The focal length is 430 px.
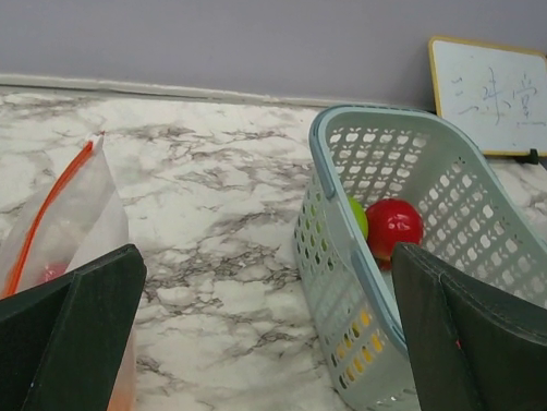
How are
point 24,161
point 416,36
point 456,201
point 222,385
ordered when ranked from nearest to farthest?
point 222,385 < point 456,201 < point 24,161 < point 416,36

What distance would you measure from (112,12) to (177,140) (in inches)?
7.54

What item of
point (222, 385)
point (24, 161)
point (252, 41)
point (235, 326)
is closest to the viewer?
point (222, 385)

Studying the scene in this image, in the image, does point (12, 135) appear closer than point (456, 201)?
No

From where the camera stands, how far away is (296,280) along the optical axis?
49.4 centimetres

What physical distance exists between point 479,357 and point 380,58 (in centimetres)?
73.7

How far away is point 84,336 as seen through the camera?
0.11 meters

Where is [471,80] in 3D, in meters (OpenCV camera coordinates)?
(0.356, -0.226, 0.751)

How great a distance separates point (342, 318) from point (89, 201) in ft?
0.76

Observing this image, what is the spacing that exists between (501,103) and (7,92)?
806 millimetres

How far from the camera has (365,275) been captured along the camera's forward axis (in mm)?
312

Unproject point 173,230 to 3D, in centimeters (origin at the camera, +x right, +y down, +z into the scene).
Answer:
(-11.5, 2.9, 49.9)

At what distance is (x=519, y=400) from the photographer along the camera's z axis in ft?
0.23

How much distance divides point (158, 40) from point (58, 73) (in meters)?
0.15

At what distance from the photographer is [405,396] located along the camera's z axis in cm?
34.8

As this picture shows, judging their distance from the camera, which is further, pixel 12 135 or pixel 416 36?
pixel 416 36

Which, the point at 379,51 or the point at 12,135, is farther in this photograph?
the point at 379,51

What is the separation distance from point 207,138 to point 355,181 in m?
0.23

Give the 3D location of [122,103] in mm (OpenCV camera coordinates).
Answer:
(-220, -150, 627)

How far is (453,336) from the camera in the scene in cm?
9.7

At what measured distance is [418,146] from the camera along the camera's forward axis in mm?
491

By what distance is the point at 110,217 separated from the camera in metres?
0.28

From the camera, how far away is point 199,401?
38.4 cm
